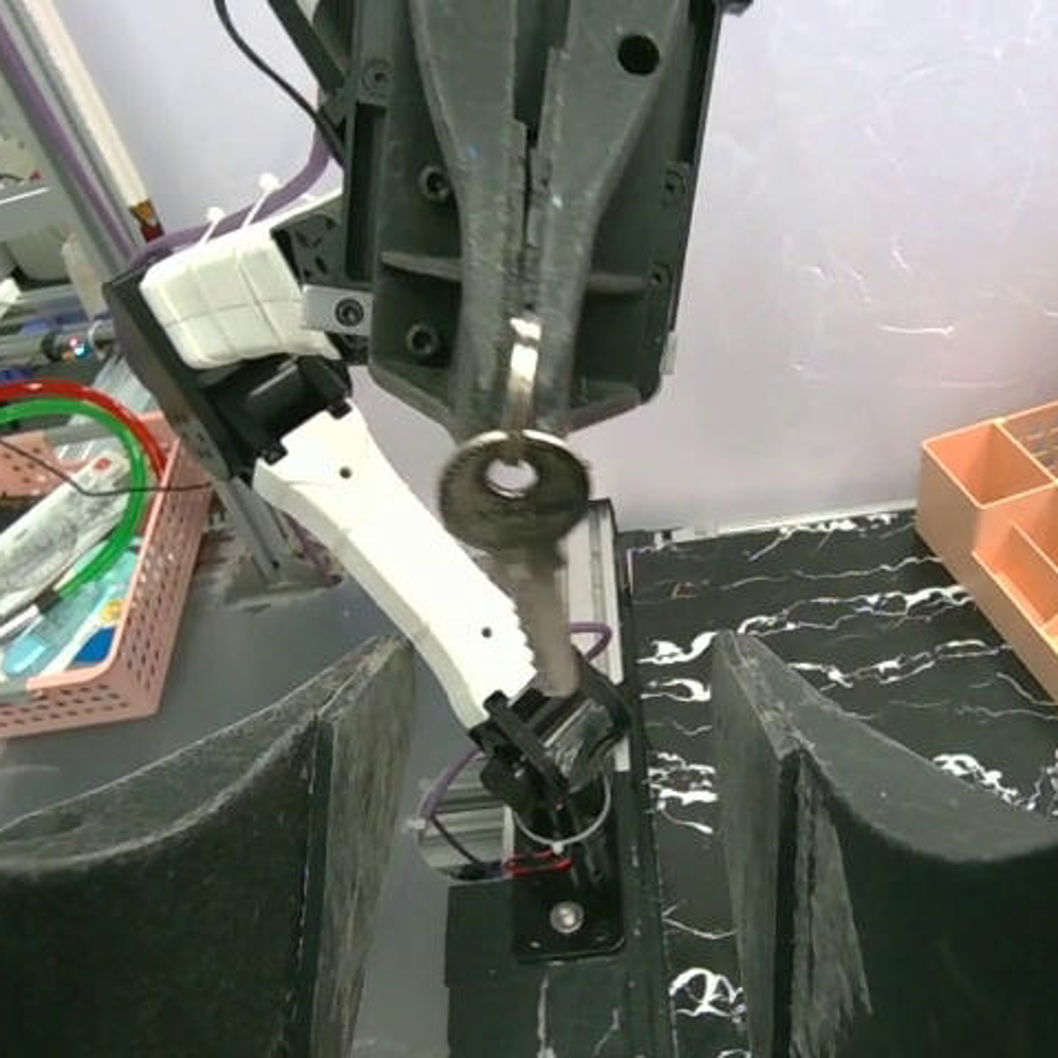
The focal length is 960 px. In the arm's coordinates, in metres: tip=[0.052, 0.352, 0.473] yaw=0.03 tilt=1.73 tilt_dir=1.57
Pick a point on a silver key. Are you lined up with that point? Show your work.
Silver key: pixel (512, 519)
Spot straight below the gripper: (557, 651)
Error right in the picture ≈ 0.000 m
Error up in the picture ≈ -0.005 m (measured parallel to the ground, though from here the point appears above the landing spot)
Picture right, in the arm's axes = (cos(yaw), sin(yaw)) = (cos(0.03), sin(0.03)) = (1.000, 0.030)
Picture up, in the arm's axes = (-sin(yaw), cos(yaw)) = (-0.030, 1.000)
Move = error right × picture right + error up × picture up = 0.000 × (1.000, 0.030) + (-0.005) × (-0.030, 1.000) = (0.000, -0.005) m
Goal = tip + move = (0.052, 0.352) + (0.000, -0.005) = (0.052, 0.347) m
Length of the move = √(0.000² + (-0.005)²) = 0.005 m
Lined up (within 0.02 m)? 0.005 < 0.02, so yes
